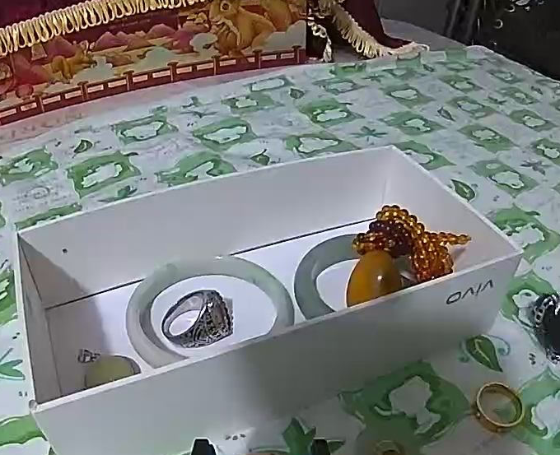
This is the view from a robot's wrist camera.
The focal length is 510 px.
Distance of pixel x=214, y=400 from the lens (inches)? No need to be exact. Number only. 6
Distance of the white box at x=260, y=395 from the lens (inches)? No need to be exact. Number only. 6
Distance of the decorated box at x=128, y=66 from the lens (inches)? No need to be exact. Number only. 19
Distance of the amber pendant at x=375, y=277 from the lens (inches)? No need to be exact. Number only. 8
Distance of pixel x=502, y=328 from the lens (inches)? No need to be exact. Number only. 8
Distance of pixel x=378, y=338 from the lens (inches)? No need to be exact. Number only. 7
